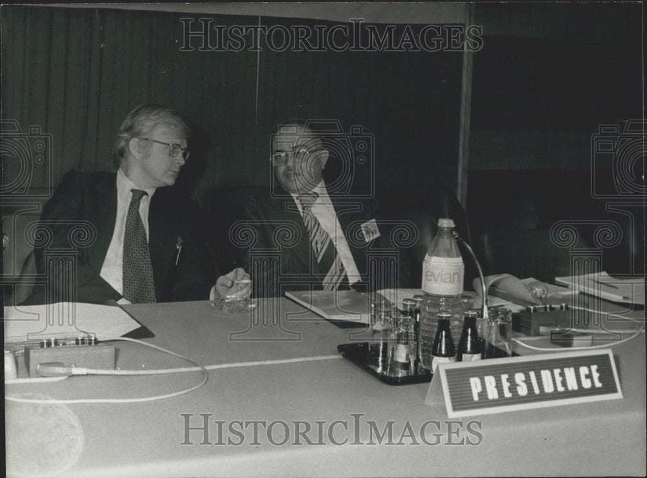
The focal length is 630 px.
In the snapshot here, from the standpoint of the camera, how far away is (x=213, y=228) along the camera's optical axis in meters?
2.48

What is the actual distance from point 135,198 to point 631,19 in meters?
2.84

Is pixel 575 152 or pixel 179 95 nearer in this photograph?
pixel 179 95

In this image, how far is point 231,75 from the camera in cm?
294

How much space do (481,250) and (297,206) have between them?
0.69m

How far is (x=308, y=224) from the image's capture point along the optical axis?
7.44ft

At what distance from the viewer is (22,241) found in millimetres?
2443

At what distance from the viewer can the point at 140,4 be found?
8.68 feet

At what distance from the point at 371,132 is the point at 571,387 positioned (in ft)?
7.76

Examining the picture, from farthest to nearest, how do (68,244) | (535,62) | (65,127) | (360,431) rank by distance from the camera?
(535,62) → (65,127) → (68,244) → (360,431)

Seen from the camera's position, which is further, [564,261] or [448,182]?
[448,182]

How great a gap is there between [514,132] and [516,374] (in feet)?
8.81

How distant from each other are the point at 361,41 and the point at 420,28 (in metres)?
0.34

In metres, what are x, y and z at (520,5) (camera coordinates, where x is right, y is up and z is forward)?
(1.05, 1.25, 3.37)

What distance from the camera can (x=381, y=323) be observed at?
1.20 m

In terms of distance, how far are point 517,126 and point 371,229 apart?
5.23ft

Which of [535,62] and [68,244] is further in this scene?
[535,62]

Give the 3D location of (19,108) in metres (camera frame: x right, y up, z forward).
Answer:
(-1.32, 0.56, 2.72)

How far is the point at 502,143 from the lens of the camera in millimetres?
3395

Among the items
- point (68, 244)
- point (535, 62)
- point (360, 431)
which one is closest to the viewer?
point (360, 431)

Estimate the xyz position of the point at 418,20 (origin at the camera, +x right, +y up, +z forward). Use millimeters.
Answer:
(477, 1092, 3141)

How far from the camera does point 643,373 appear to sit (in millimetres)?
1151

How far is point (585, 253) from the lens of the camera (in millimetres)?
2246
